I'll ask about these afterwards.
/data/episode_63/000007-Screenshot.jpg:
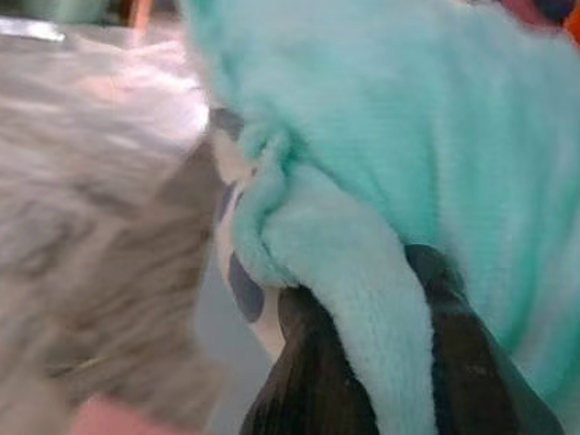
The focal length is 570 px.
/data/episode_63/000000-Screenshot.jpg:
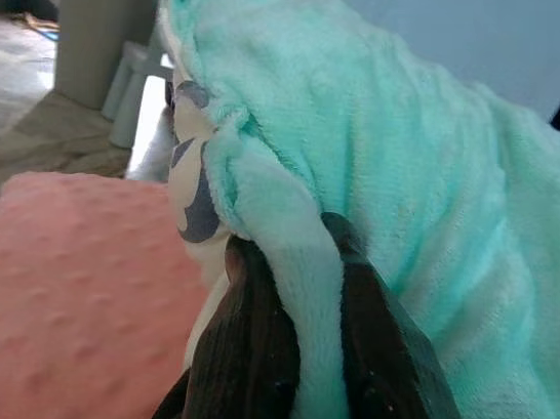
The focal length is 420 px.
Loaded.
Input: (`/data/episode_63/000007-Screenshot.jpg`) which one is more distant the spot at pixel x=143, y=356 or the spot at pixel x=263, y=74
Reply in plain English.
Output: The spot at pixel x=143, y=356 is the farther one.
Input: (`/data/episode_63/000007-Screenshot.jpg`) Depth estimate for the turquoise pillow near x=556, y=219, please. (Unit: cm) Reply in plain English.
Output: I'd say 10.2 cm.
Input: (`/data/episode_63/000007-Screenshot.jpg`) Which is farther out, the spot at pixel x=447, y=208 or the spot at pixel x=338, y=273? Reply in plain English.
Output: The spot at pixel x=447, y=208 is the more distant one.
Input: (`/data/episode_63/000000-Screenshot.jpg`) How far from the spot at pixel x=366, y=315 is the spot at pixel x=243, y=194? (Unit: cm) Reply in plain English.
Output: Around 3.1 cm.
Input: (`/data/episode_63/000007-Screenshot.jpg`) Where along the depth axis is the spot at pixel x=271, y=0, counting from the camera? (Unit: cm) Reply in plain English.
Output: About 13.3 cm.
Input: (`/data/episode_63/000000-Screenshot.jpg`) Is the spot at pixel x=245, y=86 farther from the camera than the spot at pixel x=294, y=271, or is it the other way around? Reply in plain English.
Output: It's the spot at pixel x=245, y=86.
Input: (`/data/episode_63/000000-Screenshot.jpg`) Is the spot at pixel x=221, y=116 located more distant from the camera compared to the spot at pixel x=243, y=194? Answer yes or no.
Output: yes
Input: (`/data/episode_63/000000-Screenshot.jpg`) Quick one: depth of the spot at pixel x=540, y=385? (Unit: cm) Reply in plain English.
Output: That's 8.9 cm.
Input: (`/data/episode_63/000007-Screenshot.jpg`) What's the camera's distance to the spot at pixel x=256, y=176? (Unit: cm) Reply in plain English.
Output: That's 9.3 cm.
